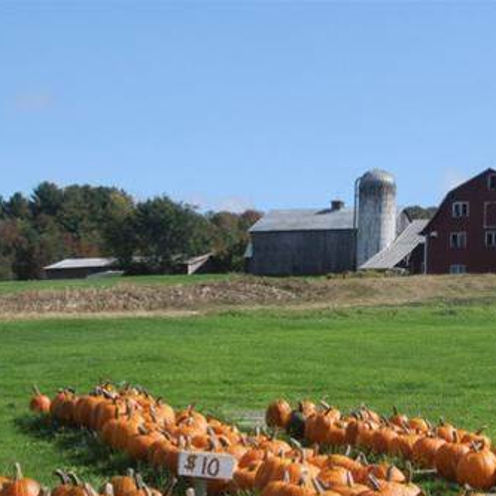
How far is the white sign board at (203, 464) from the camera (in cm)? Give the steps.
Edges: (177, 463), (237, 468)
True size ≈ 34.6 cm
Size in the image = √((237 - 177)² + (468 - 463)²) = 60 px
Focal length ≈ 1160 px
Distance = focal length · true size / size in the image = 1160 · 34.6 / 60 = 668.9 cm
